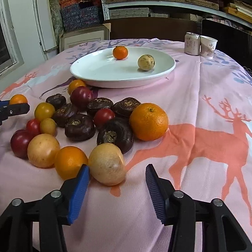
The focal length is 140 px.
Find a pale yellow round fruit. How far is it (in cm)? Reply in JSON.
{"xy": [107, 163], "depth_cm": 11.8}
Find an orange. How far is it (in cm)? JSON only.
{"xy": [70, 162], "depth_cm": 12.5}
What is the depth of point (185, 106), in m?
0.207
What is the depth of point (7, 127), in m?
0.223
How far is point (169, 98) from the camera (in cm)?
22.9
